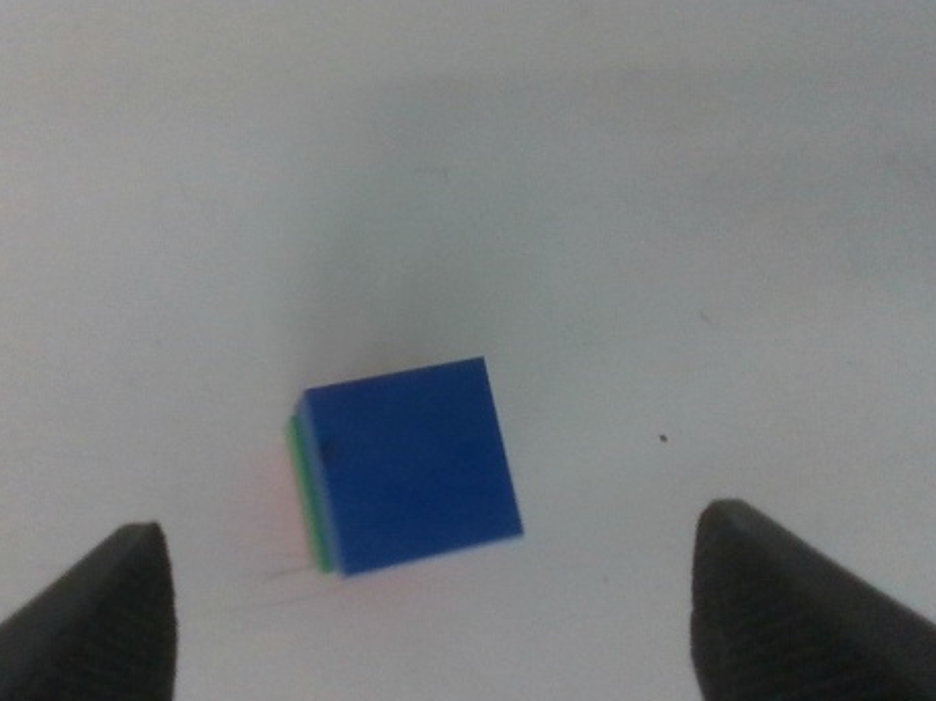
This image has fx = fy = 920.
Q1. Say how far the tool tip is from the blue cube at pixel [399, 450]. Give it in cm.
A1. approximately 12.9 centimeters

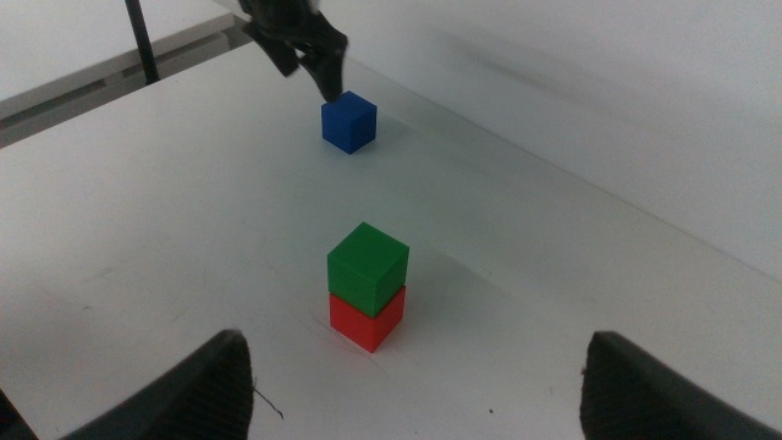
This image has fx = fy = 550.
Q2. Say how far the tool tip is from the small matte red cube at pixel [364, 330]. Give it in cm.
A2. approximately 38.0 centimeters

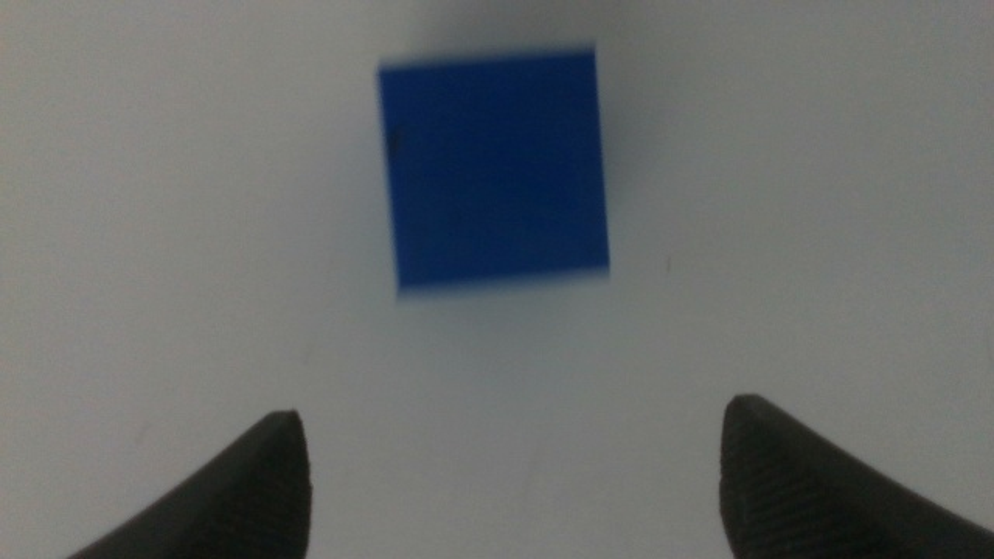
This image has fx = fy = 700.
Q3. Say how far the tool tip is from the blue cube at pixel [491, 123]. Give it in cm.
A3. approximately 8.0 centimeters

